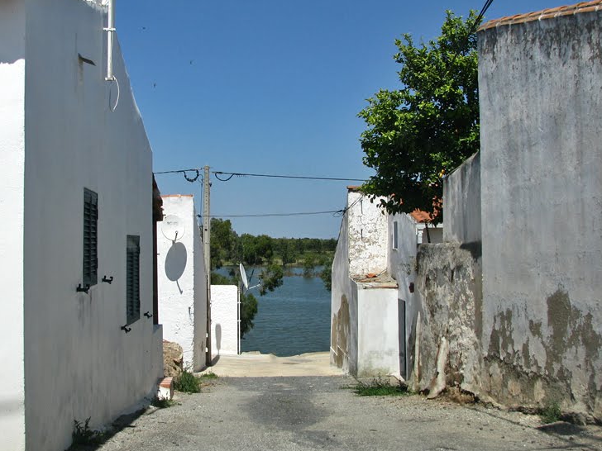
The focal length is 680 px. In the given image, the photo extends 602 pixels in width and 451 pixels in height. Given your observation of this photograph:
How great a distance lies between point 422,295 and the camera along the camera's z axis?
35.7 feet

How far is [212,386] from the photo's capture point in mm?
14495

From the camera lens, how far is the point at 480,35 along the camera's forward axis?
8.35 metres

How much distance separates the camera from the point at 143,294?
1150cm

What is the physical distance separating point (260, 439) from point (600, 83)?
486cm

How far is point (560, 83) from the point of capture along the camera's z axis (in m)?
6.99

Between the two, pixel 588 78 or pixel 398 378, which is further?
pixel 398 378

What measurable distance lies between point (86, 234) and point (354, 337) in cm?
1166

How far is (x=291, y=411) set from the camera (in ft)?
32.2

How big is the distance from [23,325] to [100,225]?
2.95 m

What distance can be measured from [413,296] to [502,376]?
6482 mm

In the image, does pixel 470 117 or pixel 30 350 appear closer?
pixel 30 350

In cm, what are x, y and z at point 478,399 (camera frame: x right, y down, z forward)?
(226, 222, 892)

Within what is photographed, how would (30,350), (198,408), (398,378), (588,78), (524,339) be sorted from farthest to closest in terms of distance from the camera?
(398,378), (198,408), (524,339), (588,78), (30,350)

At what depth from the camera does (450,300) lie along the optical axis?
9744 millimetres

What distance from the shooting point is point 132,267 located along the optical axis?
10.6 m

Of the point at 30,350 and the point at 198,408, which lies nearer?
the point at 30,350

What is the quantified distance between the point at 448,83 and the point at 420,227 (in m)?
4.20

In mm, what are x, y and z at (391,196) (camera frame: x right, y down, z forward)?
(1711, -558, 13032)

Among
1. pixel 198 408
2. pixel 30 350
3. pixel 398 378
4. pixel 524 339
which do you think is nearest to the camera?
pixel 30 350

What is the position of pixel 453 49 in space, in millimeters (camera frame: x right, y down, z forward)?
(2742, -3162, 12347)

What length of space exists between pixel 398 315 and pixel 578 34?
11.0m

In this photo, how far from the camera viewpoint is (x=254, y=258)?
7031 centimetres
